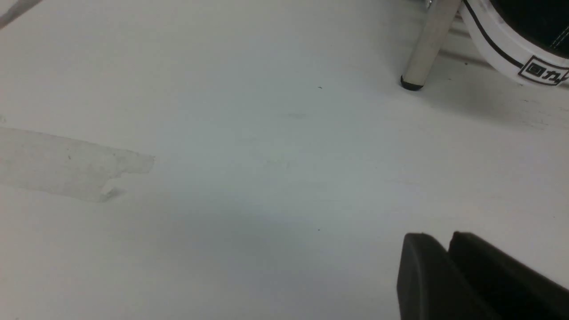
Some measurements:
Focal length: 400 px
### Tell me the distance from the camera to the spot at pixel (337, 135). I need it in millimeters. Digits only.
336

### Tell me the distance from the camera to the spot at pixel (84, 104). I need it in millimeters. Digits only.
317

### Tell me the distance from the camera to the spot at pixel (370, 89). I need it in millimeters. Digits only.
387

